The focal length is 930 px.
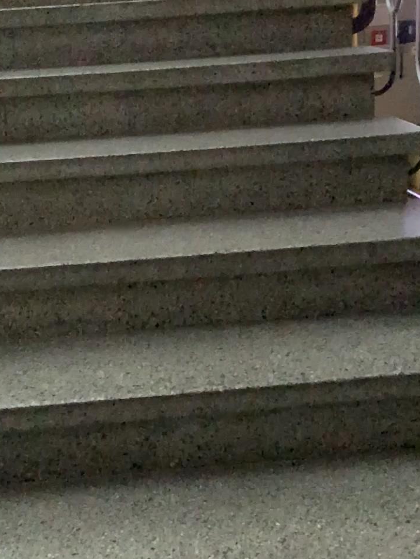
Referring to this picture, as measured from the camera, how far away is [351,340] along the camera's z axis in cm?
173

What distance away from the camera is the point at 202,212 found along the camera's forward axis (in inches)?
81.4

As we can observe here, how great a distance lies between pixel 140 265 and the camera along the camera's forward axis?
182cm

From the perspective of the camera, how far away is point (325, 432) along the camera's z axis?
5.27ft

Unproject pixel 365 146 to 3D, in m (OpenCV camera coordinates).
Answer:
(0.35, -0.30, 2.11)

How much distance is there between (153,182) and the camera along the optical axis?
2.07 meters

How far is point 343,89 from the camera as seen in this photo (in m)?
2.36

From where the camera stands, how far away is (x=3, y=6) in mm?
2666

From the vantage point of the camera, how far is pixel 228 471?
159 cm

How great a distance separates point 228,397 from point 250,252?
1.21 ft

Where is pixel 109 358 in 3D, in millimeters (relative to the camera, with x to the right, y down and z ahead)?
(-184, 143, 1696)

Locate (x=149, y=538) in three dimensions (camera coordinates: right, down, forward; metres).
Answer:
(-0.09, 0.39, 1.40)

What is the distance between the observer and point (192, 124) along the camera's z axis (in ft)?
7.52
